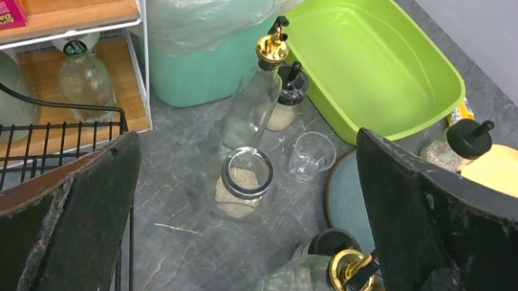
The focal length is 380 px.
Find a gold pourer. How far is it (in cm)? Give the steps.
Pixel: (272, 48)
Opposite edges: (268, 35), (288, 51)
Span in the image = √((288 - 268)² + (51 - 35)²) = 26 px
Actual span ≈ 2.8 cm
Depth = focal length · actual span / span in the image = 380 · 2.8 / 26 = 40.9 cm
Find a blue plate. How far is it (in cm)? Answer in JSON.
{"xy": [345, 205], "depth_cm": 58.1}
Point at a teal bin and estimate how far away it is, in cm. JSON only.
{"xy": [205, 76], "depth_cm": 56.1}
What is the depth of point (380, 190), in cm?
12.0
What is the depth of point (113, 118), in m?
0.570
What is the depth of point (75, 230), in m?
0.095
